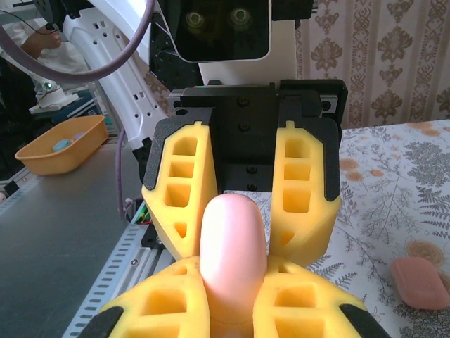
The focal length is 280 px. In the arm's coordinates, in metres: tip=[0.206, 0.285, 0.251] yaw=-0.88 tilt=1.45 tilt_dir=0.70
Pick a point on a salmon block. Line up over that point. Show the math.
Salmon block: at (418, 282)
Going straight down, the gripper lands at: (230, 273)
Offset right in the image: about 0.179 m
Offset up in the image: about 0.123 m, after correcting for the viewing angle (in raw pixels, the point is below the landing spot)
Image right, in the arm's axes = (cos(yaw), sin(yaw)) = (cos(-0.88), sin(-0.88)) = (0.637, -0.771)
Image up, in the arm's axes = (-sin(yaw), cos(yaw)) = (0.771, 0.637)
Move = offset right * image right + offset up * image up = 0.179 * (0.637, -0.771) + 0.123 * (0.771, 0.637) = (0.209, -0.060) m
New position = tip + move = (0.206, 0.285) + (0.209, -0.060) = (0.415, 0.225) m
Length of the move = sqrt(0.209^2 + (-0.060)^2) = 0.217 m
Lined up to begin with (within 0.02 m)? 0.217 >= 0.02, so no
